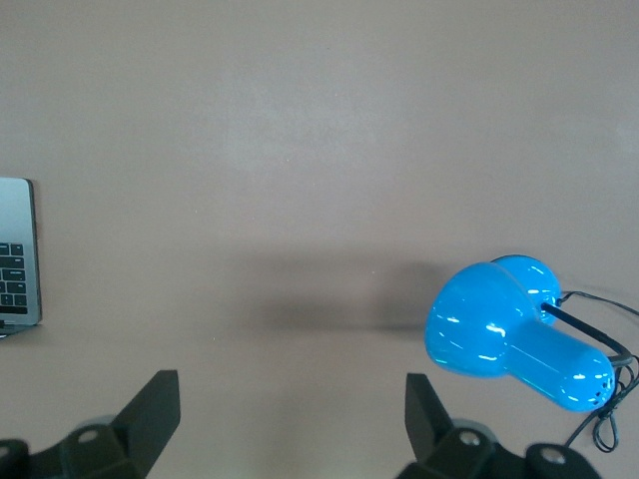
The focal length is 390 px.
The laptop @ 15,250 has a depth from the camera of 54 centimeters.
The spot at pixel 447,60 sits 52 centimeters from the camera.
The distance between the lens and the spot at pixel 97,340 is 57 centimeters.
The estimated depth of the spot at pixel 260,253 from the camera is 56 centimeters.
